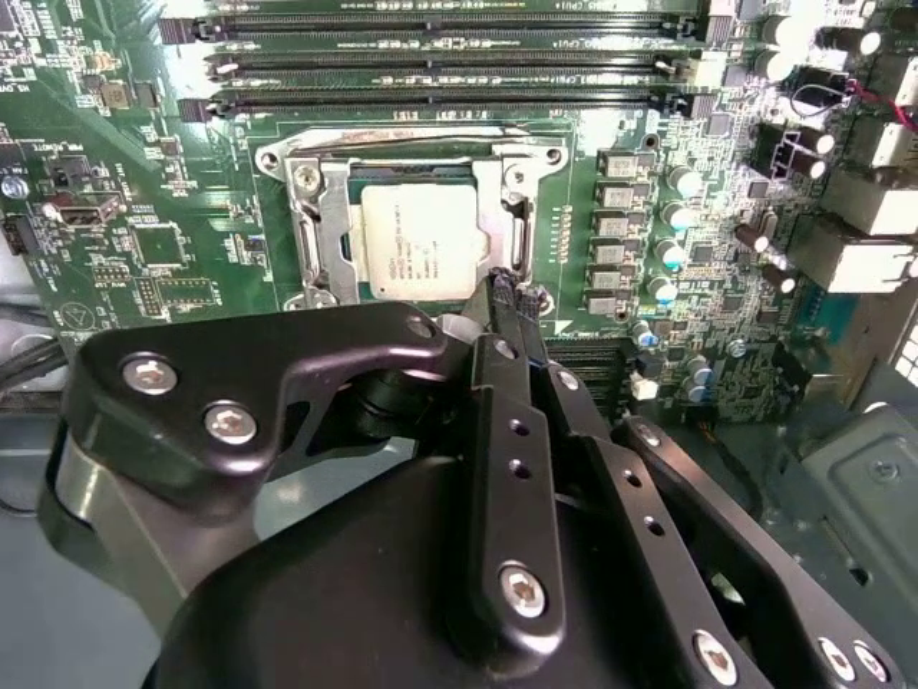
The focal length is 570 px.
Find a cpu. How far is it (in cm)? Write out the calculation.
Position in the image: (423, 241)
Edge pixels: (355, 242), (486, 242)
Size in the image = 486 - 355 = 131 px
Actual size ≈ 4.6 cm
Depth = focal length · actual size / size in the image = 570 · 4.6 / 131 = 20.0 cm
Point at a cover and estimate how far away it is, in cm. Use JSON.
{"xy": [337, 237], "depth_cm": 19.5}
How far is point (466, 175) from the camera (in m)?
0.19
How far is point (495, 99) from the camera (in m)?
0.18
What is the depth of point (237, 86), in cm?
17.2
